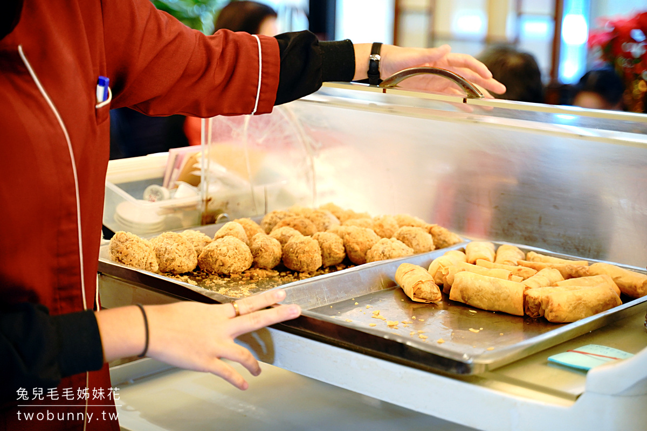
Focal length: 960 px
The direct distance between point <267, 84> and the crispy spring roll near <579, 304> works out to 45.3cm.
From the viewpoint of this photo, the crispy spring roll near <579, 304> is 100.9cm away.
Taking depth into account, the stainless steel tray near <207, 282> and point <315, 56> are 31.1cm apart.
